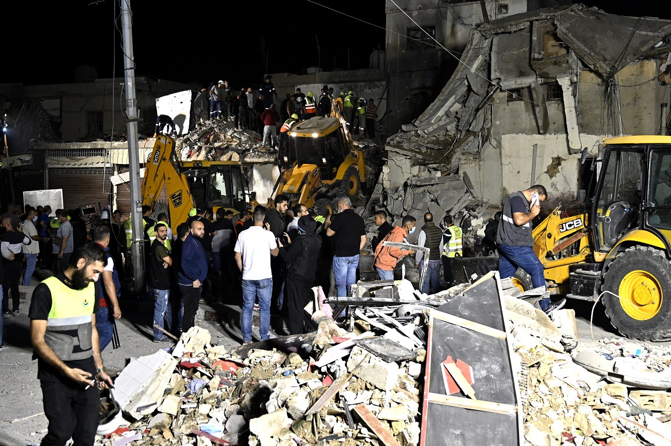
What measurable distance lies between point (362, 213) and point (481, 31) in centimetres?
696

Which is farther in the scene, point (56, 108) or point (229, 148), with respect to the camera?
point (56, 108)

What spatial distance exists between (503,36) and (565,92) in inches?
113

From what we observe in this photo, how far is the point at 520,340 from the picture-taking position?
23.7 ft

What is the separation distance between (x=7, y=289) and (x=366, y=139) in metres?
18.8

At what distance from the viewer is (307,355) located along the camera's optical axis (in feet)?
24.7

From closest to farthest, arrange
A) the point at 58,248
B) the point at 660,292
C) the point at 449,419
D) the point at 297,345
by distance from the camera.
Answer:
the point at 449,419
the point at 297,345
the point at 660,292
the point at 58,248

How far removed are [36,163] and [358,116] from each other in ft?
47.2

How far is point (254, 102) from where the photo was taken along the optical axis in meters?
33.0

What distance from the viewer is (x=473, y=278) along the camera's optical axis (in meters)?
10.6

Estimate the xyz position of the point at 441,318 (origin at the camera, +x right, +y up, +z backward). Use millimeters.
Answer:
(941, -851, -6881)

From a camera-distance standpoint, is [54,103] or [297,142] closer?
[297,142]

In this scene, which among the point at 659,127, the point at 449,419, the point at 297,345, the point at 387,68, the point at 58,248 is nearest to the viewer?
the point at 449,419

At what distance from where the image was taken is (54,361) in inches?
202

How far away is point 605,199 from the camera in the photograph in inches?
421

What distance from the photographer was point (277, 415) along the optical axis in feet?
19.8

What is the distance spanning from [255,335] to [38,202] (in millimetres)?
17022

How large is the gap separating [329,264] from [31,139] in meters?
31.1

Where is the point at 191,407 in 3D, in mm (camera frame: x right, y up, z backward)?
(-1280, -1652, -7055)

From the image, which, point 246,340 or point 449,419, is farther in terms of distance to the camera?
point 246,340

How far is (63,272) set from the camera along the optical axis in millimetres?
5532

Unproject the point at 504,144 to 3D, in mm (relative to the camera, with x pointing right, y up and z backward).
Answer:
(5153, 2388, -23381)

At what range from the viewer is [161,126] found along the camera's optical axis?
32.0m
